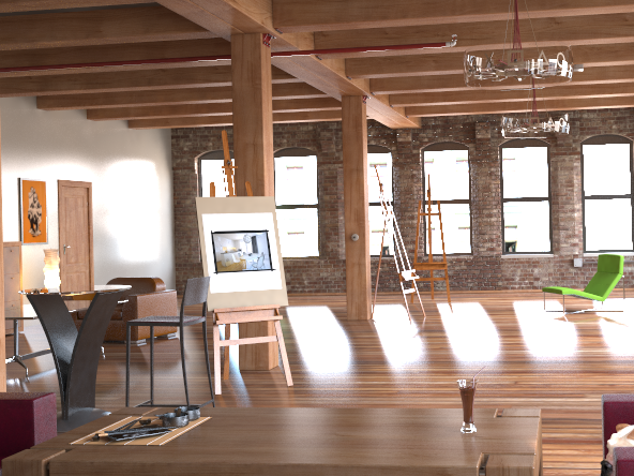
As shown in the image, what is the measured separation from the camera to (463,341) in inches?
406

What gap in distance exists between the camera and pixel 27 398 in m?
4.19

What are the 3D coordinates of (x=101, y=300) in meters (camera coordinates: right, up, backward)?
(-1.42, -0.41, -6.49)

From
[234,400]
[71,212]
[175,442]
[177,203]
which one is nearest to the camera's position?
[175,442]

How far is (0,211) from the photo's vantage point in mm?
4750

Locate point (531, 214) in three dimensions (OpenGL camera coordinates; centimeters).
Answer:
(398, 42, -1729)

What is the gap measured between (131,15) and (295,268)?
31.9ft

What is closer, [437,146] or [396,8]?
[396,8]

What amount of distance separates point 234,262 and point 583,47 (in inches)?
210

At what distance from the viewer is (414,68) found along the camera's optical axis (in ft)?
37.1

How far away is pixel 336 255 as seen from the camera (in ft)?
59.3

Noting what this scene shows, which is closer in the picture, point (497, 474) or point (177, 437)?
point (497, 474)

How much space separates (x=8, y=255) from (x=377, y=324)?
487 cm

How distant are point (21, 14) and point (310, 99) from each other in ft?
19.7

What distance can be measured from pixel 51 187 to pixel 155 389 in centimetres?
741

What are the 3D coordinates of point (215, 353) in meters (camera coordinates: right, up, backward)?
(-0.79, -0.91, -7.65)

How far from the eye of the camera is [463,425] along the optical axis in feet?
11.0

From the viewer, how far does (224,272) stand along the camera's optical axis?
783 centimetres

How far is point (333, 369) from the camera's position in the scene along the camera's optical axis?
28.4 feet

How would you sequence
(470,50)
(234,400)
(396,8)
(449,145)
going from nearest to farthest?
(470,50), (234,400), (396,8), (449,145)

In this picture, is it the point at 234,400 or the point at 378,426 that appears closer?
the point at 378,426

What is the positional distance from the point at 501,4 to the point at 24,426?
5.66 m

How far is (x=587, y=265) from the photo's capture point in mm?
16902
